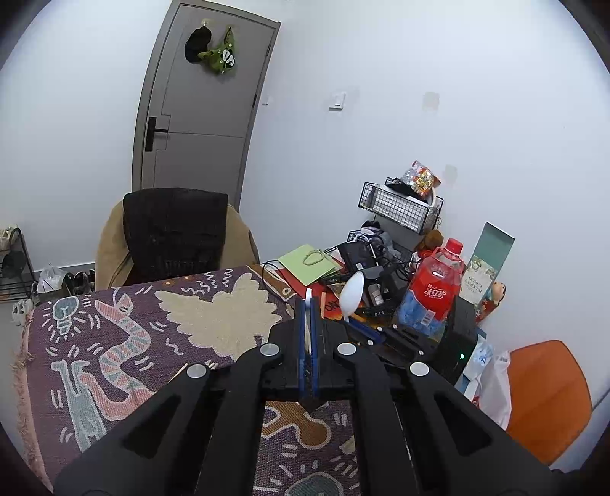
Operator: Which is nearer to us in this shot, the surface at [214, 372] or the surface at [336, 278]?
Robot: surface at [214, 372]
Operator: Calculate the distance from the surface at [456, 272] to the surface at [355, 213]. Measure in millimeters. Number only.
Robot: 737
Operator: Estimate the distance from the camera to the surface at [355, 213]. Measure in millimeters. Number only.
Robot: 1038
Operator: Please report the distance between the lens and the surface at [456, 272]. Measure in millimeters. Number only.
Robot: 325
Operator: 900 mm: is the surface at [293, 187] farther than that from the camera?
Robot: yes
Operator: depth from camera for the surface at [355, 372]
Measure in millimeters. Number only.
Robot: 66
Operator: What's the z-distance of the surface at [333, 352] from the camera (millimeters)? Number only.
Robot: 80
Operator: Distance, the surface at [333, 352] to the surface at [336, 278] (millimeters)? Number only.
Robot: 524
